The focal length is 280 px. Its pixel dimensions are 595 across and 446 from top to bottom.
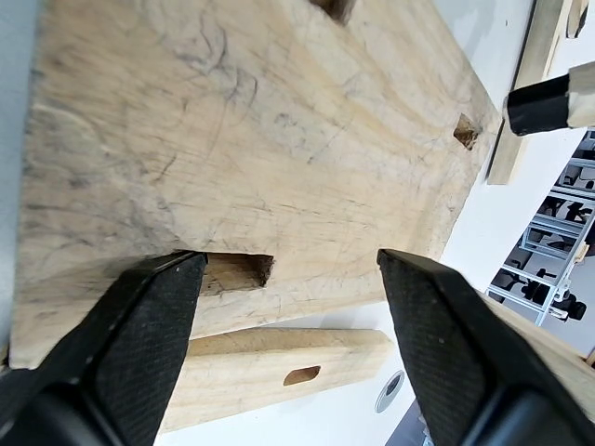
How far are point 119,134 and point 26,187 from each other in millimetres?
22

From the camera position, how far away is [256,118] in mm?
81

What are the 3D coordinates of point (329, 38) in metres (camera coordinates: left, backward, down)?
(-0.010, -0.084, -0.060)

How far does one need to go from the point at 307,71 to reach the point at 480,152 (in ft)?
0.594

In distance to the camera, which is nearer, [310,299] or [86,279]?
[86,279]

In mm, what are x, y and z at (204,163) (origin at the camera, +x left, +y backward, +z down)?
(25, -79, -21)

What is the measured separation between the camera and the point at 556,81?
0.453 ft

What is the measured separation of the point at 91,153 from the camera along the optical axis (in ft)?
0.210

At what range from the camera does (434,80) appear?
0.418ft

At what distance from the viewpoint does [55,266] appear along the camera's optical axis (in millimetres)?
68

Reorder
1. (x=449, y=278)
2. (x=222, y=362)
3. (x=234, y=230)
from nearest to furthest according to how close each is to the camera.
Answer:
(x=449, y=278) < (x=234, y=230) < (x=222, y=362)

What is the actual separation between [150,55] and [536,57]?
30.1cm

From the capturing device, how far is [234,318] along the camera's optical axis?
11.2 cm

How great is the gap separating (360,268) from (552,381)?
4.06 inches

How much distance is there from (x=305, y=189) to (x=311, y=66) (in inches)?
1.50

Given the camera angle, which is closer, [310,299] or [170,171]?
[170,171]

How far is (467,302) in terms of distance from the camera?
61mm

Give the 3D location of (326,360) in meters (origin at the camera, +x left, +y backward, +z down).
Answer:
(-0.020, -0.174, 0.074)

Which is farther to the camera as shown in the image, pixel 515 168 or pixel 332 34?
pixel 515 168

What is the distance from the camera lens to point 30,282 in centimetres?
6.7

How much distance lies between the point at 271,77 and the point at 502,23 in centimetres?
22.0

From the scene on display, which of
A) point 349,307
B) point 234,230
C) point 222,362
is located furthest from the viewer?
point 349,307

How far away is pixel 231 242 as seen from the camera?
0.312 ft
